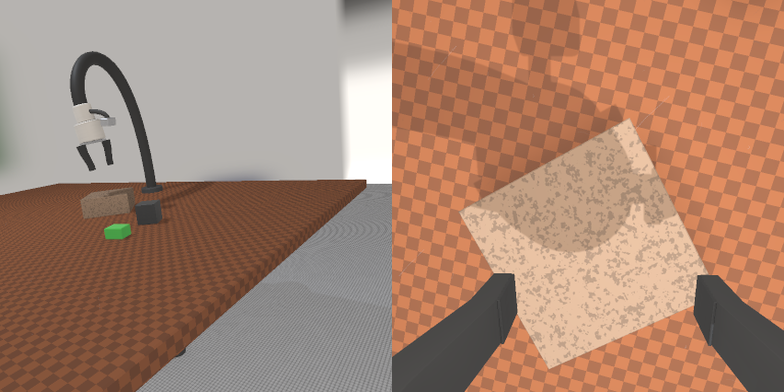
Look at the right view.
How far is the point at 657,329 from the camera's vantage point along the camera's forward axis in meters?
0.28

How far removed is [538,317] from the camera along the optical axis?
0.22 meters

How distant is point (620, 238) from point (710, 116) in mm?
135

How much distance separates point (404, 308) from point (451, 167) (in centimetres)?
15.7

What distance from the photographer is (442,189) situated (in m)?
0.28

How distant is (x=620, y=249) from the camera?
0.689 ft

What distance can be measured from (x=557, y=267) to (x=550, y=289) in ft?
0.06

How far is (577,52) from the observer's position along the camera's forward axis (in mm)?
256

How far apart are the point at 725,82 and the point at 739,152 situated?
0.198 ft

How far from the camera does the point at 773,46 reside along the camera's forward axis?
0.777ft

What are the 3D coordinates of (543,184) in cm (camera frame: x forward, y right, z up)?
(21.1, -3.2, 0.8)

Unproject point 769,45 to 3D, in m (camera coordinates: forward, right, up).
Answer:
(0.237, 0.150, 0.124)

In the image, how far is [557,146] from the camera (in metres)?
0.27

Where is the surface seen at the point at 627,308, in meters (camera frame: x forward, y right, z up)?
(0.215, 0.030, -0.084)

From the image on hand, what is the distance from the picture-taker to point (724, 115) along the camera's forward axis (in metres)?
0.25

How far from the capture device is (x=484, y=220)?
21.9 cm
